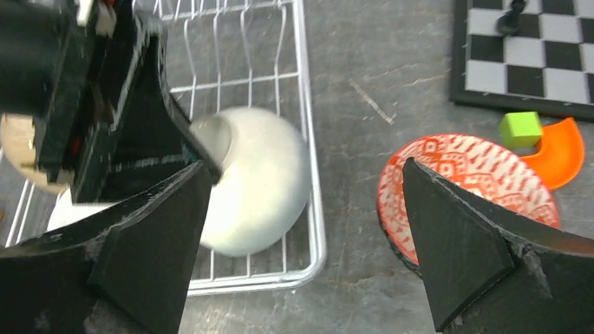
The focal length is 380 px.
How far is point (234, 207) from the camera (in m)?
0.24
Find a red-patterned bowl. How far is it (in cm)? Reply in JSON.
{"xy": [473, 162], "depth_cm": 29.7}
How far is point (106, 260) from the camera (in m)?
0.07
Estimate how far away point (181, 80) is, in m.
0.43
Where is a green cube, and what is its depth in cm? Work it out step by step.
Location: (521, 132)
Edges: (519, 112), (522, 147)
Apparent span = sqrt((522 - 519)^2 + (147 - 112)^2) = 35 px
Actual span ≈ 3.2 cm
Depth = focal length * actual span / apparent span = 380 * 3.2 / 35 = 34.7 cm
